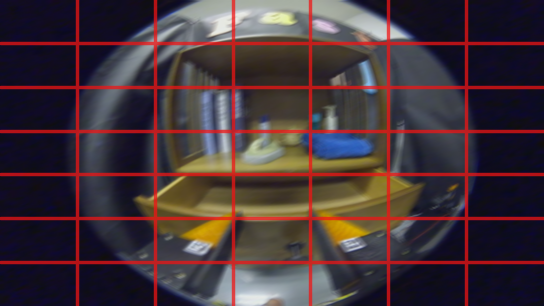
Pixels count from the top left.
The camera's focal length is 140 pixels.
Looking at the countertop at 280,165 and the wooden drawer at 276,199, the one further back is the wooden drawer.
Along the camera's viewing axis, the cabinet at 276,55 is 33.3 cm out.
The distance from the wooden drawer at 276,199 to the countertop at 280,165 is 12.6 cm.
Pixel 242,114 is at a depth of 43.7 cm.
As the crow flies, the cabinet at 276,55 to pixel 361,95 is 31.2 cm.
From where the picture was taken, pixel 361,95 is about 33.1 cm away.
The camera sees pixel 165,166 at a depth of 59.2 cm.
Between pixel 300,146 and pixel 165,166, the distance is 71.2 cm.
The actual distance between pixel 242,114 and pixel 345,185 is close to 43.7 cm.
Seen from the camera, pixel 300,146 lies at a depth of 50.4 cm.
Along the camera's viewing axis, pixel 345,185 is 40.7 cm out.
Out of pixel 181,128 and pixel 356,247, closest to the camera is pixel 356,247.
